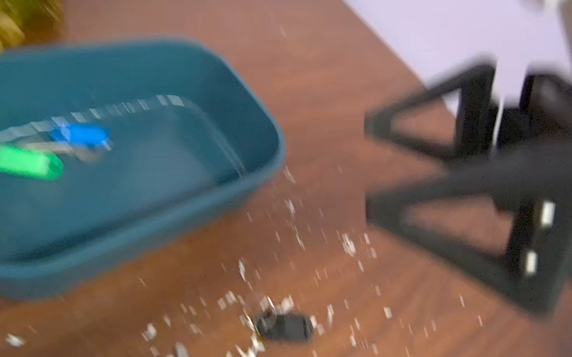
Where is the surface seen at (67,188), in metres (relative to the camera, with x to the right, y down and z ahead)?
(-0.170, 0.008, 0.283)

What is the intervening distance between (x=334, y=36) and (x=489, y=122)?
439mm

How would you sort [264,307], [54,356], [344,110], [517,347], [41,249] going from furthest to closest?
[344,110] → [517,347] → [264,307] → [41,249] → [54,356]

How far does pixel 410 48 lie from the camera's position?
0.679m

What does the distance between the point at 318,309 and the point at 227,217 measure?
0.106 meters

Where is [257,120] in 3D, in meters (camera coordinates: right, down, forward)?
(-0.027, -0.049, 0.339)

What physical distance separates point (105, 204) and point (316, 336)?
19.4 centimetres

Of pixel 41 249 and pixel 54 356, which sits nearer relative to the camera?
pixel 54 356

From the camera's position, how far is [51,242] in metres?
0.258

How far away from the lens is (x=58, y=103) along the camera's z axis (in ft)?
1.033

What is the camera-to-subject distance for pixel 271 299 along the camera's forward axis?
0.305 metres

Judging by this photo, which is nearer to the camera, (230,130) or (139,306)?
(139,306)

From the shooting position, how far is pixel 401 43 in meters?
0.690

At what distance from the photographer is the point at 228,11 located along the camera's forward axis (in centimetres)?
52.6

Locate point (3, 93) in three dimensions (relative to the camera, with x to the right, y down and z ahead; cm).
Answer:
(-22.6, -6.3, 28.7)

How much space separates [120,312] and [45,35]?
27.1cm

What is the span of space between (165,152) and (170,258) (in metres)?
0.097

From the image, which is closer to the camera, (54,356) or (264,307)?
(54,356)

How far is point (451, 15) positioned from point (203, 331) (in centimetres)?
59.5

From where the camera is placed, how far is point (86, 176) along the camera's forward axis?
0.294 metres

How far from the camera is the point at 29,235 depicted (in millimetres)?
254

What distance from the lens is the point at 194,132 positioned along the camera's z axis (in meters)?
0.368

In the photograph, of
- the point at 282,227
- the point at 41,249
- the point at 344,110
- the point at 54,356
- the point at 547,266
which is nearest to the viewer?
the point at 547,266
